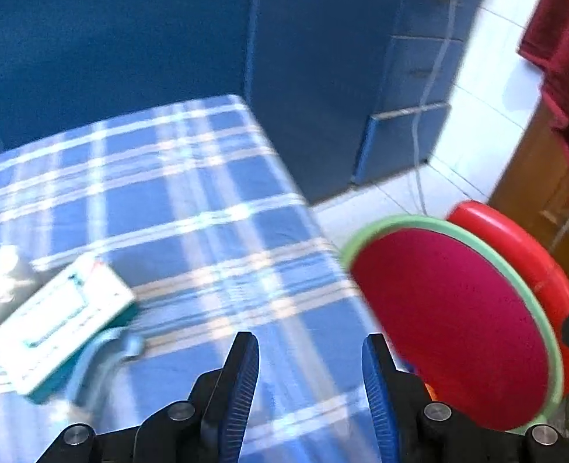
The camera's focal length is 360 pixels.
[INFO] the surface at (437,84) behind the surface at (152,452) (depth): 93 cm
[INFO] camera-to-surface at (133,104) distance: 54 cm
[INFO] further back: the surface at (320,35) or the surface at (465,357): the surface at (320,35)
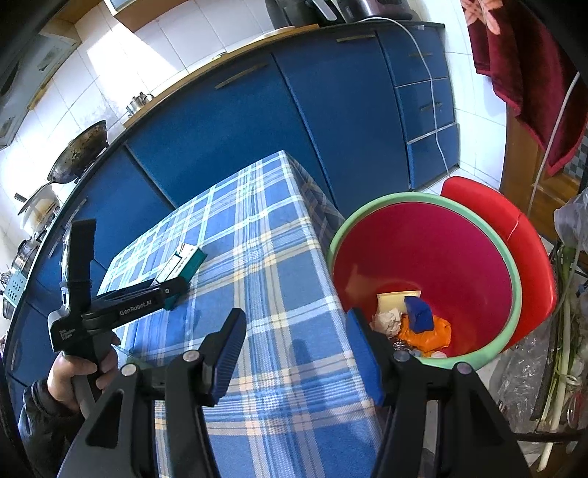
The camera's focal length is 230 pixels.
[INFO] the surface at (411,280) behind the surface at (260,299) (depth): 19 cm
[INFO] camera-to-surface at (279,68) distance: 46 cm
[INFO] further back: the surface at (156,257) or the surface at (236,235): the surface at (156,257)
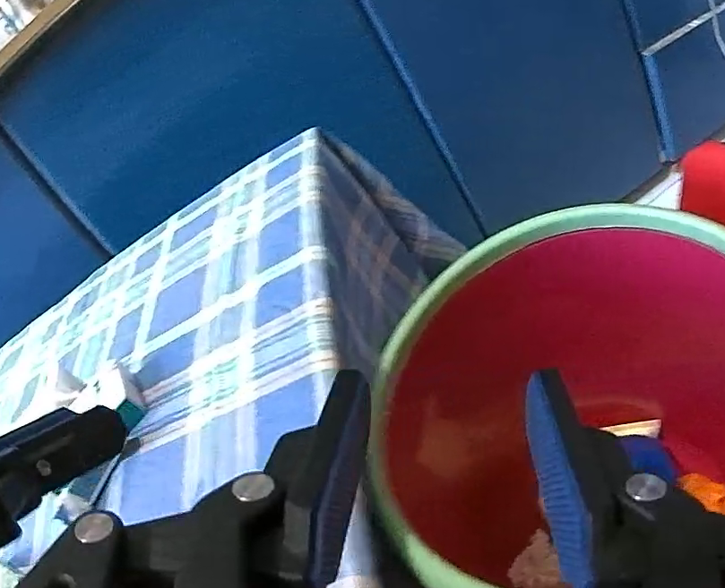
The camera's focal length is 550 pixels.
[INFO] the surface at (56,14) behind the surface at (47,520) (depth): 20 cm
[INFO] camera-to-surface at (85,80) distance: 57 cm
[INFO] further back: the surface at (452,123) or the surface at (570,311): the surface at (452,123)
